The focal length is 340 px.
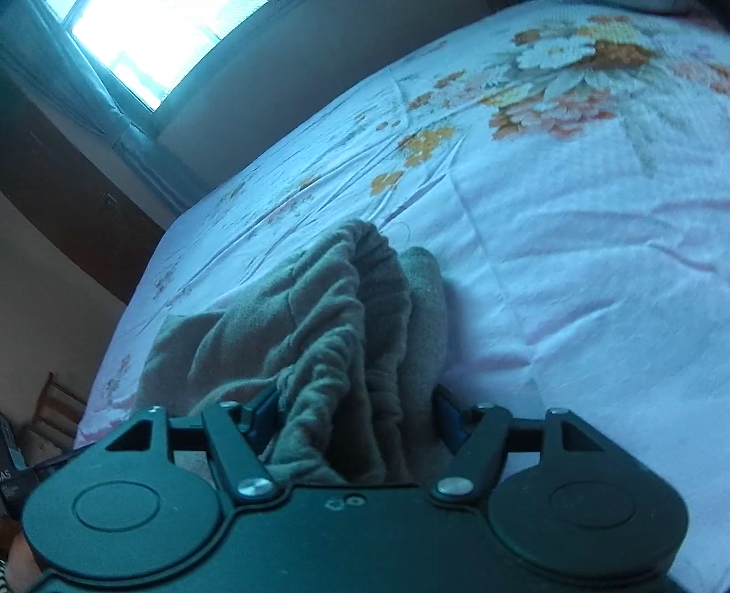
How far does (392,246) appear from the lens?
0.824 ft

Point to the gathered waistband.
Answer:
[365,310]

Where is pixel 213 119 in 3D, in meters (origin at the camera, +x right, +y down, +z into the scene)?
(-0.628, -0.830, 1.229)

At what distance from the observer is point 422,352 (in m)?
0.135

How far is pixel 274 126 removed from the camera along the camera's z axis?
4.118 ft

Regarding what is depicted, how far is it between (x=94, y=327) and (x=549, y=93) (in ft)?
8.454

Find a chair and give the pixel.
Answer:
(49, 410)

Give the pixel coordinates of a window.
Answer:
(151, 46)

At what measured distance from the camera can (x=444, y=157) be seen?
0.280 metres

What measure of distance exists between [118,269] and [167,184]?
95.9 centimetres

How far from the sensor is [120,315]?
2052 mm

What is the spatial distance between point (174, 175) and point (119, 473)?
64.38 inches

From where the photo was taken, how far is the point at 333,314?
12.9cm

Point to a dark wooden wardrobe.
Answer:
[54,173]

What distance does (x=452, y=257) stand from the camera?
20.7cm

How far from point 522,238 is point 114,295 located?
8.605 ft

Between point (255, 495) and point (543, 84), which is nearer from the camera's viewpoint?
point (255, 495)

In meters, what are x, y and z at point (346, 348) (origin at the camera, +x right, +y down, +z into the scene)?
(-0.003, 0.014, 0.119)

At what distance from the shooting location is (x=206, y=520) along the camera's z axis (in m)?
0.044

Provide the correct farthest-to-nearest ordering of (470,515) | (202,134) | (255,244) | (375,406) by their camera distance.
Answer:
(202,134), (255,244), (375,406), (470,515)

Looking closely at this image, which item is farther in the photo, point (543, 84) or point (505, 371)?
point (543, 84)
